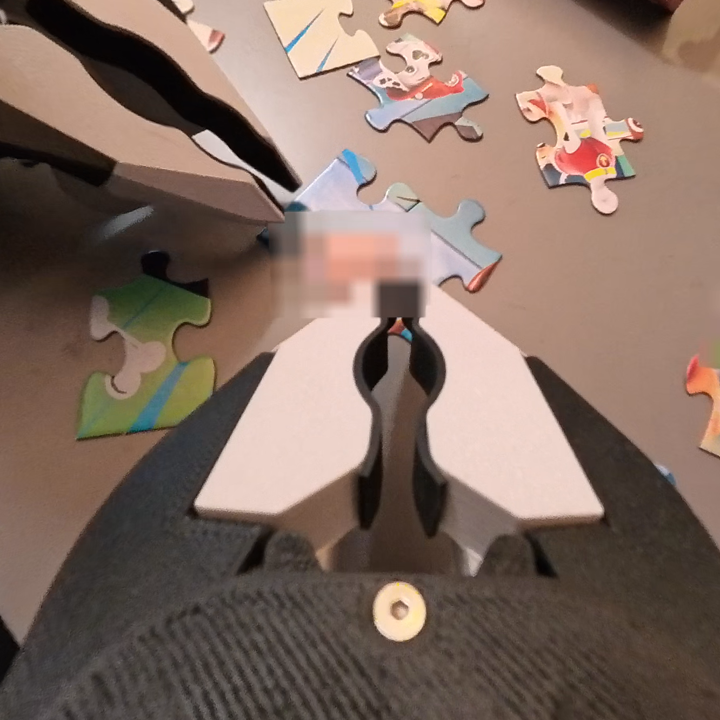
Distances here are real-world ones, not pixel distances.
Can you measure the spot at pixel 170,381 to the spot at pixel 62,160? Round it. Approx. 8cm
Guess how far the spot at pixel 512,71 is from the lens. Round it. Approx. 20cm
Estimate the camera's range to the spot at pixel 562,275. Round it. Approx. 18cm
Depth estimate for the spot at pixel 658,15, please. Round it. Approx. 21cm
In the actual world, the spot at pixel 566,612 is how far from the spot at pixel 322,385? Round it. Approx. 5cm
